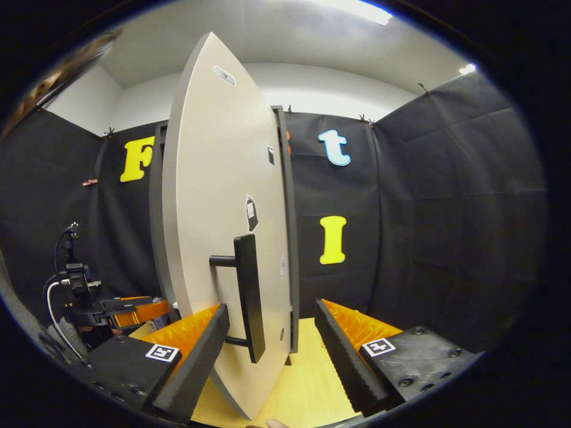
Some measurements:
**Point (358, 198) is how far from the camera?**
Roughly 108.4 centimetres

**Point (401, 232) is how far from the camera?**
Roughly 94.8 centimetres

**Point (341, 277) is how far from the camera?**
Roughly 105.5 centimetres

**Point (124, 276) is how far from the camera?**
Roughly 72.4 centimetres

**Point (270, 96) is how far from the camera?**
Roughly 104.8 centimetres

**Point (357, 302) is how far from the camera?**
Roughly 106.6 centimetres

